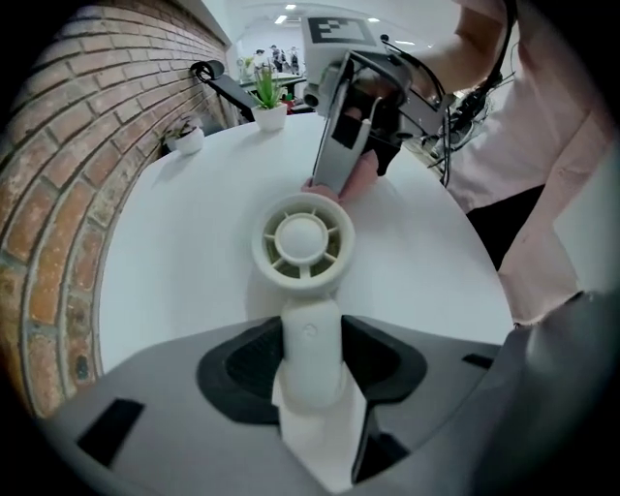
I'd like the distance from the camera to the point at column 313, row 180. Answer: ~4.5 inches.
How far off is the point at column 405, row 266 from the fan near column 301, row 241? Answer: ~4.3 inches.
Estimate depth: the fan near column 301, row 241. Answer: ~3.4 inches.
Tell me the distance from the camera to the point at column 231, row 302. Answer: ~4.4 inches.
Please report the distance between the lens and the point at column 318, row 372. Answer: ~2.8 inches.
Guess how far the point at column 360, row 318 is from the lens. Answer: ~4.2 inches.
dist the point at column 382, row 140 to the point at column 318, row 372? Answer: ~8.4 inches.
